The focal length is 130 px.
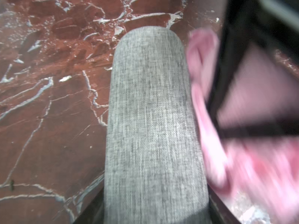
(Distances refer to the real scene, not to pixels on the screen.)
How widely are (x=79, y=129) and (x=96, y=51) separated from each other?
83 millimetres

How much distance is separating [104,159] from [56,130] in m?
0.051

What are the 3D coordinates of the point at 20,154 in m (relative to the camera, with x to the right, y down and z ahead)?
(-0.109, 0.033, 0.111)

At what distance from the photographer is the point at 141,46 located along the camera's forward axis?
0.099m

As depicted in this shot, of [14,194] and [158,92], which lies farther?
[14,194]

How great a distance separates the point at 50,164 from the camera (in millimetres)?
108

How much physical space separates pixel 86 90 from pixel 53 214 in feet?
0.317

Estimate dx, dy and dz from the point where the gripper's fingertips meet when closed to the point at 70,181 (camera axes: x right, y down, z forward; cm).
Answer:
(-6.8, 0.2, 0.8)

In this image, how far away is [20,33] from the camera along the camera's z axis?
15.3cm

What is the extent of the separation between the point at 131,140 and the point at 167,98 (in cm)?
3.3

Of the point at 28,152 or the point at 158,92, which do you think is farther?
the point at 28,152

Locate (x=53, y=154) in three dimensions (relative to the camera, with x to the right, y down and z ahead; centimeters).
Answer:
(-8.1, 3.4, 11.1)

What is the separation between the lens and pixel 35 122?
11.9 cm

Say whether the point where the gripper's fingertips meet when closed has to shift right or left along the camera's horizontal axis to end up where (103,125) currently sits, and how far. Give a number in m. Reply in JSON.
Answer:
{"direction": "left", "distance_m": 0.047}

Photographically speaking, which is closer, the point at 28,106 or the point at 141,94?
the point at 141,94

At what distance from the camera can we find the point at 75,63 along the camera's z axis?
0.139 meters

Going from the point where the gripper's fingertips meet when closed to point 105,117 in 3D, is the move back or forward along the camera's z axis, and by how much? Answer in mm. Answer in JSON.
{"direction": "forward", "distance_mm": 24}

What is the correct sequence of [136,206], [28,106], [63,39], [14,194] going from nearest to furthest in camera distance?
1. [136,206]
2. [14,194]
3. [28,106]
4. [63,39]

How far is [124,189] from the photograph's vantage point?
6.8cm

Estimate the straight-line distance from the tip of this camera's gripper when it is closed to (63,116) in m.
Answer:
0.099

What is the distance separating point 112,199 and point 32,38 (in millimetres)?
187

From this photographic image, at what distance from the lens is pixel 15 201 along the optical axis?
101 mm

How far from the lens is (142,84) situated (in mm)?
85

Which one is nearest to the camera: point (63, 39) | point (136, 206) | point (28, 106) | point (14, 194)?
point (136, 206)

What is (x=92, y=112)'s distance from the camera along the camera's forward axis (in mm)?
121

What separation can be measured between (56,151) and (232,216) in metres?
0.131

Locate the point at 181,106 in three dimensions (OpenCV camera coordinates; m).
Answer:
(0.021, -0.004, 0.079)
